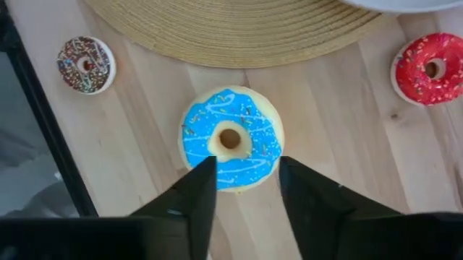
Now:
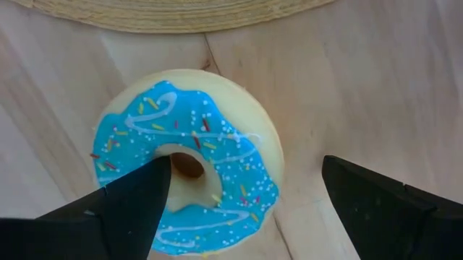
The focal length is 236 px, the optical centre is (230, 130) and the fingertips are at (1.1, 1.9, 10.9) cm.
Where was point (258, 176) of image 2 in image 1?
[272, 139]
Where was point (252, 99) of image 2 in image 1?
[270, 103]
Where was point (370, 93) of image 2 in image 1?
[332, 106]
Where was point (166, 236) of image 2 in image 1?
[219, 176]
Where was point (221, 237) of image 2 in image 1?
[249, 176]
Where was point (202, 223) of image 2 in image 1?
[240, 167]
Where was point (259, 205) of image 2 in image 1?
[271, 156]
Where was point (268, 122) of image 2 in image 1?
[277, 116]
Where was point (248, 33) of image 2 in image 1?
[267, 71]
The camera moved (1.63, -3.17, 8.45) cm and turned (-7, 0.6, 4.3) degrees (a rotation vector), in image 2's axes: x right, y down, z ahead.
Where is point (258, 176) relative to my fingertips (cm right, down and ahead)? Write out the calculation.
In image 1: (272, 139)
Lens distortion: small
Corrected for the turn = (272, 139) rotated by (7, -0.6, -4.3) degrees = (269, 107)
Parallax in y = 107 − 176 = -69 px
Pixels from centre = 107 − 130 = -23 px
Depth = (focal length × move down − pixels from centre × move ahead) / parallax = (236 × (-3.17) − (-23) × 8.45) / (-69) = (-748.12 − (-194.35)) / (-69) = -553.77 / (-69) = 8.0 cm
Right of the camera = (x − centre x) × depth / focal length = (258 − 230) × 8.0 / 236 = 0.9 cm
Down from the camera = (y − centre y) × depth / focal length = (176 − 130) × 8.0 / 236 = 1.6 cm
Offset = (right, down, depth) − fingertips = (0.9, 1.6, 8.0) − (1.1, 1.9, 10.9) = (-0.2, -0.3, -2.9) cm
Between the fingers? maybe
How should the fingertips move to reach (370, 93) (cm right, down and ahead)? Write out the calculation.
In image 1: (332, 106)
Lens distortion: small
Corrected for the turn = (332, 106) rotated by (7, -0.6, -4.3) degrees = (328, 69)
Parallax in x = 328 − 370 = -42 px
Pixels from centre = 328 − 230 = 98 px
Depth = (focal length × move right − pixels from centre × move ahead) / parallax = (236 × 1.63 − 98 × 8.45) / (-42) = (384.68 − 828.1) / (-42) = -443.42 / (-42) = 10.6 cm
Right of the camera = (x − centre x) × depth / focal length = (370 − 230) × 10.6 / 236 = 6.3 cm
Down from the camera = (y − centre y) × depth / focal length = (93 − 130) × 10.6 / 236 = -1.7 cm
Offset = (right, down, depth) − fingertips = (6.3, -1.7, 10.6) − (1.1, 1.9, 10.9) = (5.2, -3.6, -0.3) cm
Between the fingers? no
